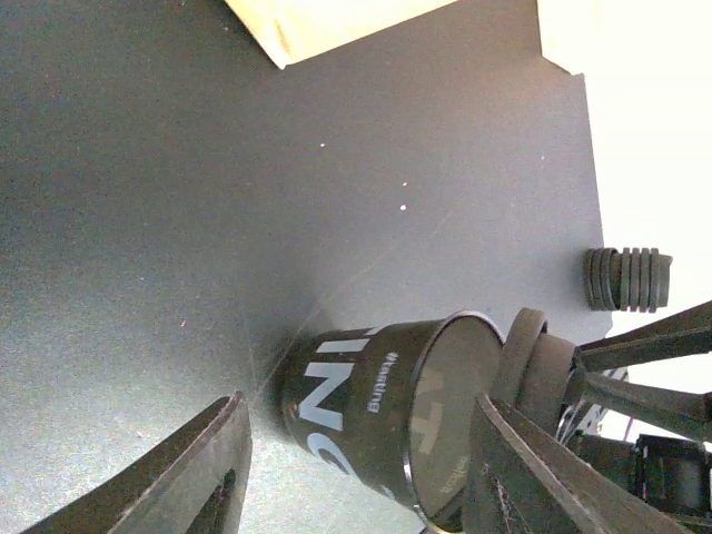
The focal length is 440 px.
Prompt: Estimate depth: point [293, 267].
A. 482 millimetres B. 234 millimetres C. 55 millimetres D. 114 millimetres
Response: B

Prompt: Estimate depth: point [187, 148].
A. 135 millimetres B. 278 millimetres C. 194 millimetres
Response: C

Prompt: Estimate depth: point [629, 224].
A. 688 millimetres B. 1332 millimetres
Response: A

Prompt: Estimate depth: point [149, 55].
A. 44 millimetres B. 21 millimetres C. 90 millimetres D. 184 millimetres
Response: D

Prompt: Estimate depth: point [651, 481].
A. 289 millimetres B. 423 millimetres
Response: B

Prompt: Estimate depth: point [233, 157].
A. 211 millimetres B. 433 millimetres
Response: A

